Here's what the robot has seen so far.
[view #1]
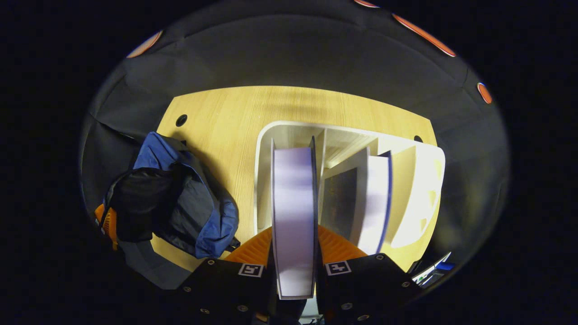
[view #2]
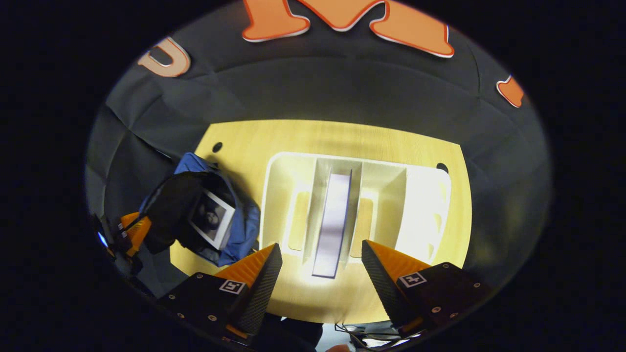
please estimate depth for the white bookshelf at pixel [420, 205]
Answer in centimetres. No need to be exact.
The z-distance from the camera to the white bookshelf at pixel [420, 205] is 24 centimetres.
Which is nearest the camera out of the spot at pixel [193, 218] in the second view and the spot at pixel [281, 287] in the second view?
Between the spot at pixel [193, 218] in the second view and the spot at pixel [281, 287] in the second view, the one that comes first in depth is the spot at pixel [281, 287] in the second view.
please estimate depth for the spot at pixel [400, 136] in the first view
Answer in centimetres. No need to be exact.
The spot at pixel [400, 136] in the first view lies at roughly 39 centimetres from the camera.
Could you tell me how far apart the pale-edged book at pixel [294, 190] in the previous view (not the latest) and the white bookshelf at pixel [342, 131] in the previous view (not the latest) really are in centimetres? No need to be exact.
From the pale-edged book at pixel [294, 190] in the previous view (not the latest) to the white bookshelf at pixel [342, 131] in the previous view (not the latest) it is 13 centimetres.
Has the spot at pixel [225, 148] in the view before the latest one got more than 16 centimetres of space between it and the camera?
Yes.
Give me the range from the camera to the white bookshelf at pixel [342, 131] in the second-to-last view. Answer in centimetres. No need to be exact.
The camera is separated from the white bookshelf at pixel [342, 131] in the second-to-last view by 19 centimetres.
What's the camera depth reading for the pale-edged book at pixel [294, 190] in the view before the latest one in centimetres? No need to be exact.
The pale-edged book at pixel [294, 190] in the view before the latest one lies at roughly 12 centimetres from the camera.
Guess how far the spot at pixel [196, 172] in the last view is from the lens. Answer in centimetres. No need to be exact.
The spot at pixel [196, 172] in the last view is at a depth of 35 centimetres.
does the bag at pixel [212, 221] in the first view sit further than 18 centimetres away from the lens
Yes.
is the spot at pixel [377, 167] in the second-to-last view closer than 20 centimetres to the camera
Yes.
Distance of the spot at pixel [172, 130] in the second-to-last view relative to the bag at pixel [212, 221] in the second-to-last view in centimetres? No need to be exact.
The bag at pixel [212, 221] in the second-to-last view and the spot at pixel [172, 130] in the second-to-last view sit about 41 centimetres from each other.
